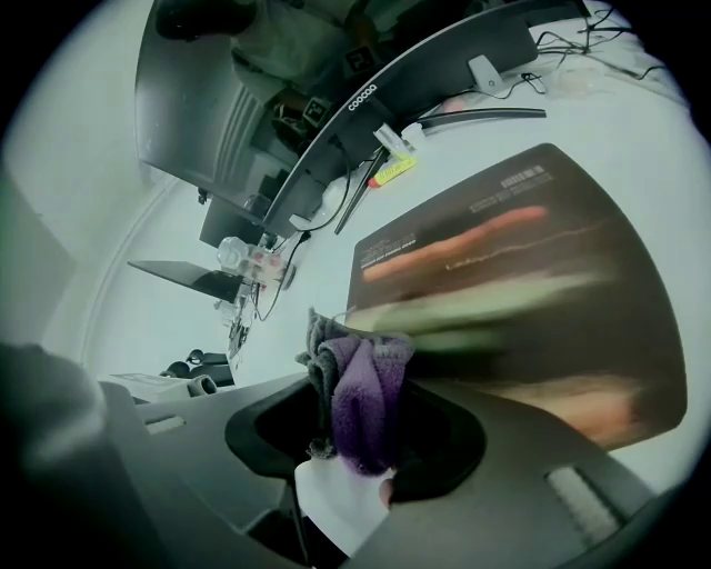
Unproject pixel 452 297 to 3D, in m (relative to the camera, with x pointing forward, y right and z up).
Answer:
(0.102, 0.065, -0.007)

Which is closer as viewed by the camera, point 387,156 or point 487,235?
point 487,235

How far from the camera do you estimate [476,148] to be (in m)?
0.123

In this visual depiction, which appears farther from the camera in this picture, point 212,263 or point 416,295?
point 212,263

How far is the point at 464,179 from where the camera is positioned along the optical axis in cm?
12.5

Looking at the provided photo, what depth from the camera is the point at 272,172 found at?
24.3cm

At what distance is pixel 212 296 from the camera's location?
0.411 meters

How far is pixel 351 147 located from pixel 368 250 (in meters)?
0.239

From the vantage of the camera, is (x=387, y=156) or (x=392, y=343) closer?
(x=392, y=343)

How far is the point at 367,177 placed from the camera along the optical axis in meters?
0.250

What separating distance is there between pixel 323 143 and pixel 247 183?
17.2cm

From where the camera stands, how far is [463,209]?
0.116 meters

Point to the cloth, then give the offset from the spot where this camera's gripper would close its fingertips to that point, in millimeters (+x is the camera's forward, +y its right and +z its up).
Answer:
(361, 395), offset (-40, 10, 5)

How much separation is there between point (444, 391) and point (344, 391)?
4.5 centimetres

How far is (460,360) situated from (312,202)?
0.476 m

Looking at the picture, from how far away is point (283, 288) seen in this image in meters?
0.398

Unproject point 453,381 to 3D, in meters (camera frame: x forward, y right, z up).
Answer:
(0.082, 0.058, -0.055)

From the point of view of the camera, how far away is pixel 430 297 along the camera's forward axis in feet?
0.378
